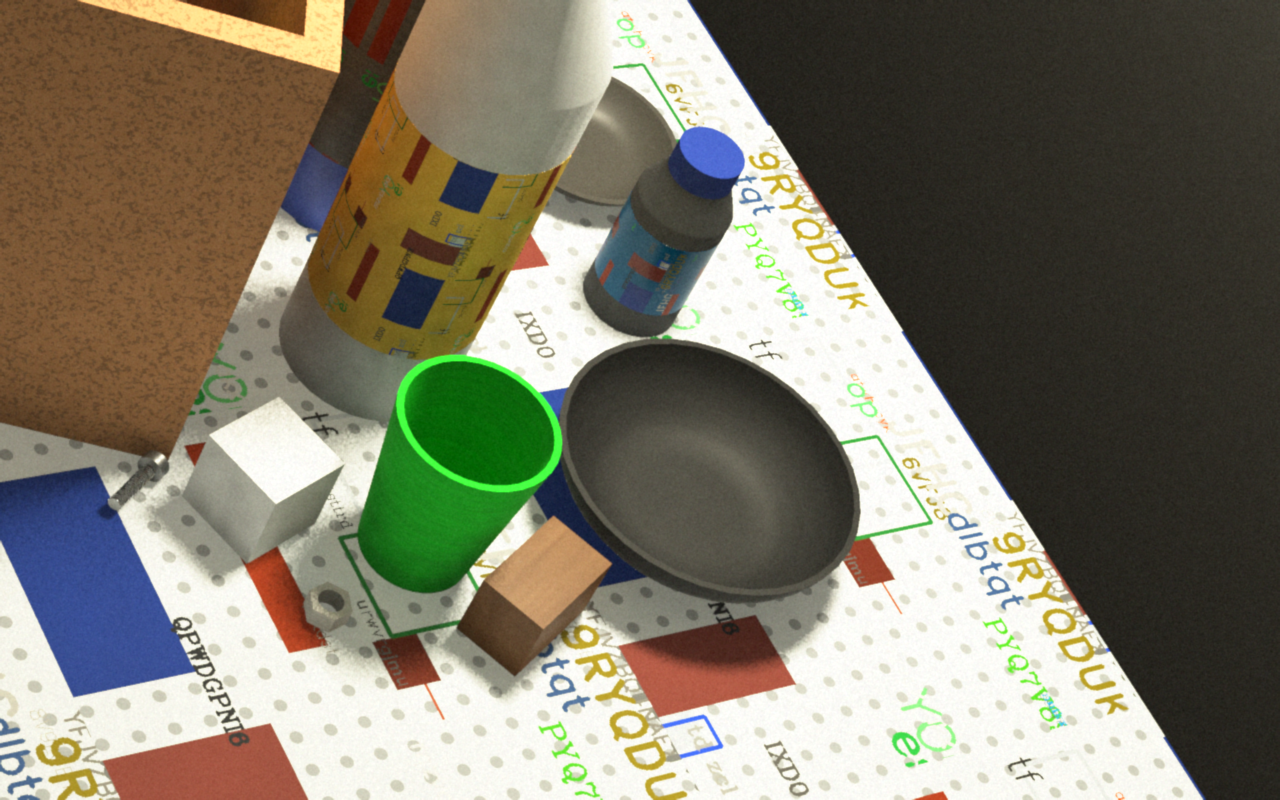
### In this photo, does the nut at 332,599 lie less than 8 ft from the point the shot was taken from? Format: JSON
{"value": true}

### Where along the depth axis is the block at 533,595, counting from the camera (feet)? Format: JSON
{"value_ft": 4.2}

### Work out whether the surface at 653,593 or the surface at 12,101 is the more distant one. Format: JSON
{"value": "surface at 653,593"}

